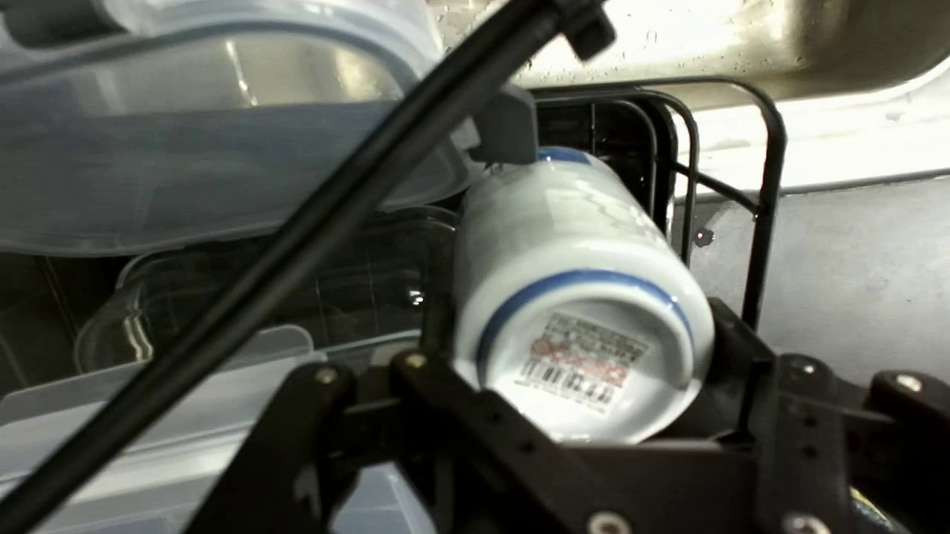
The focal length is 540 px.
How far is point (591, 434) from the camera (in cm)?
15.2
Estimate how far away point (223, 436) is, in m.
0.16
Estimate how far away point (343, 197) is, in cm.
10.3
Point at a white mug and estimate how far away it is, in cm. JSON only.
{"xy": [557, 215], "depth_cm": 14.8}
